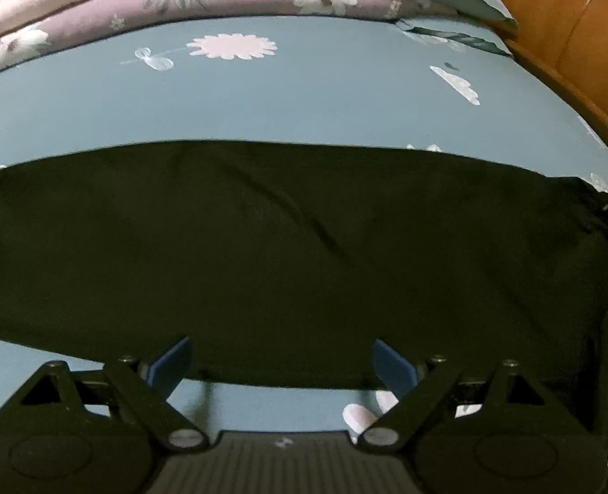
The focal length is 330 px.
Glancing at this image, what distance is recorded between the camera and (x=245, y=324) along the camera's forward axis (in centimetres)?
20.3

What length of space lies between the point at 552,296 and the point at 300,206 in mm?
247

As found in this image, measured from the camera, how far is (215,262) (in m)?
0.225

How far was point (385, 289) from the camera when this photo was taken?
23.3cm

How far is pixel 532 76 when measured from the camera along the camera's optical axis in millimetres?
751

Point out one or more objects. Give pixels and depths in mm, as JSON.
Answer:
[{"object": "folded pink floral quilt", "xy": [197, 1], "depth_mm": 560}, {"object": "black garment", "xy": [278, 255], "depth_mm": 236}, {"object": "bed sheet", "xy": [310, 104], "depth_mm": 376}]

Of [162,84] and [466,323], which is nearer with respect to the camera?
[466,323]

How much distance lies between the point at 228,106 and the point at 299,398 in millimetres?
317

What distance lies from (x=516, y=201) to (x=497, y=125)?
0.660ft

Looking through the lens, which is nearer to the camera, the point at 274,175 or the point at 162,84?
the point at 274,175

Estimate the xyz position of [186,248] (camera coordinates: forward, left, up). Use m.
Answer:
(0.228, 0.083, -0.001)

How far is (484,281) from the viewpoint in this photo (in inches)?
9.72

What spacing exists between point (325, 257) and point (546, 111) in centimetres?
71.6

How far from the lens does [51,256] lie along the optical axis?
0.670 ft

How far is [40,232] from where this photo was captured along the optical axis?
0.214m

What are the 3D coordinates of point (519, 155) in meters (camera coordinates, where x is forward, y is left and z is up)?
(0.397, -0.313, 0.134)

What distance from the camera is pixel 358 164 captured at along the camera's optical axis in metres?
0.306

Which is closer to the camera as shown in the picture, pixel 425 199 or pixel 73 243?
pixel 73 243
